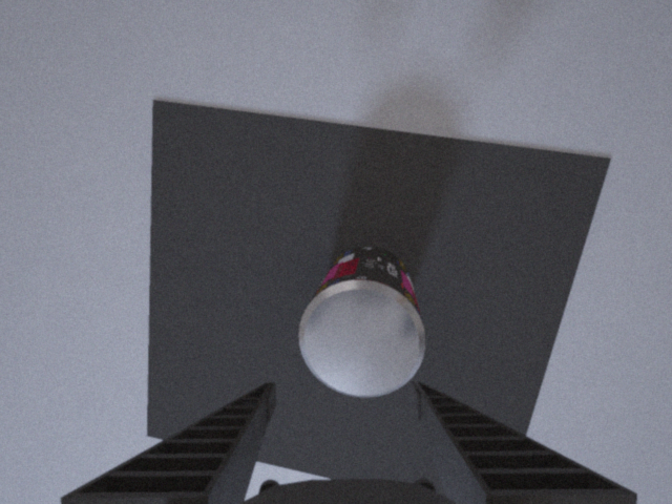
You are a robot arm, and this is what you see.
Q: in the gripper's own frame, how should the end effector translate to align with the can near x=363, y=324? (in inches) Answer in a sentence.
The alignment correction needed for the can near x=363, y=324 in the gripper's frame is 0.5 inches right and 0.9 inches up.
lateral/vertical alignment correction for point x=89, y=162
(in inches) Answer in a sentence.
In the plane at right angles to the fingers, the tool must move to align with point x=89, y=162 by 9.1 inches left and 5.5 inches up.
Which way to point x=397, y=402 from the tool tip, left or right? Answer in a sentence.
The side of the gripper that point x=397, y=402 is on is the right.
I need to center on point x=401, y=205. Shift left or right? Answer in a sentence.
Horizontally, point x=401, y=205 is offset from the gripper to the right.
